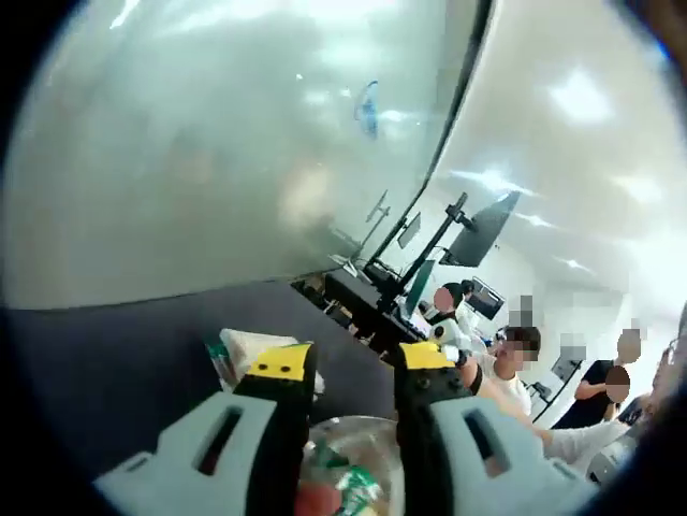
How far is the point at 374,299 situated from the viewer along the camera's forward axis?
1392mm

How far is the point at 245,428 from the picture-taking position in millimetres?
47

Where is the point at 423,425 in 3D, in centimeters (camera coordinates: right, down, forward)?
(2.2, 5.1, 5.0)

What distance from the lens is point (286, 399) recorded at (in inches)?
2.56

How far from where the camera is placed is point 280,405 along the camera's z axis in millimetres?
62

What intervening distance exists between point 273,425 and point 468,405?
0.062 metres

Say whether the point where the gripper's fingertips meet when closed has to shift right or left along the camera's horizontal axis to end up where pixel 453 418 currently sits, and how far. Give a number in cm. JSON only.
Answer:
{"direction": "right", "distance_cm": 3.3}

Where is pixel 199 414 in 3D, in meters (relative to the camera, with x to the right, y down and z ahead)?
(-0.048, 0.051, 0.046)

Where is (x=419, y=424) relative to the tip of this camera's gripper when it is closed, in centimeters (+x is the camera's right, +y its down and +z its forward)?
(2.3, 0.1, -7.3)

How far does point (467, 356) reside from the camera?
0.293 metres

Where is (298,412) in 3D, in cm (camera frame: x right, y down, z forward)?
(-1.7, 5.4, 6.2)

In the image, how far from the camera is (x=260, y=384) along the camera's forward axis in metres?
0.070

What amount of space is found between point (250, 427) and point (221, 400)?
16 millimetres

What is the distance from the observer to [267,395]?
65 millimetres

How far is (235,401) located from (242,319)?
0.400m

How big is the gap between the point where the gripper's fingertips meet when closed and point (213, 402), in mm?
83

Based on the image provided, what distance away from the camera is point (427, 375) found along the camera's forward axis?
0.245 feet

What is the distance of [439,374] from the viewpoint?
7.4 centimetres

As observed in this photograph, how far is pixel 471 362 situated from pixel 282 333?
38.4 cm
